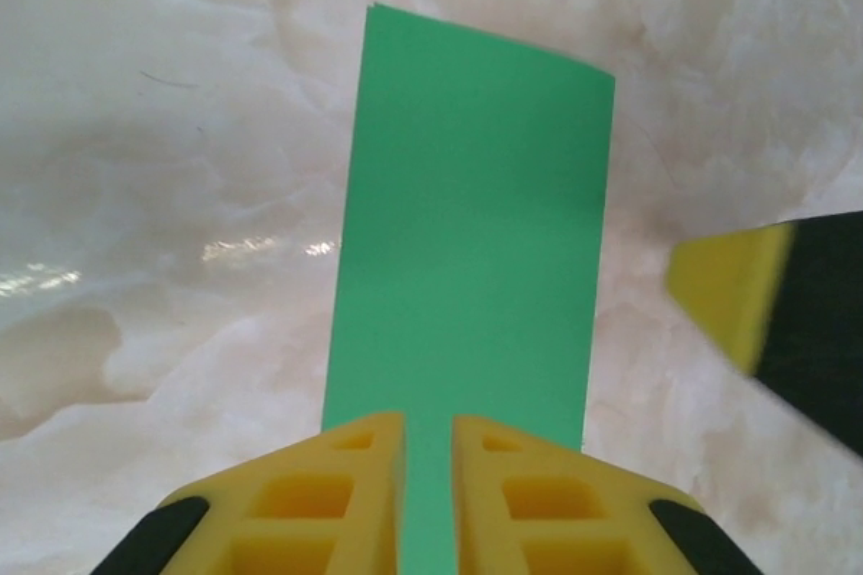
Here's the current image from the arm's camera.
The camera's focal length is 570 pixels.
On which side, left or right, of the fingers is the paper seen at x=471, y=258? right
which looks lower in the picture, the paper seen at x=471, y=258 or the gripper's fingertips the gripper's fingertips
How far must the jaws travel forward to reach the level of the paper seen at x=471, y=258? around 9.2cm
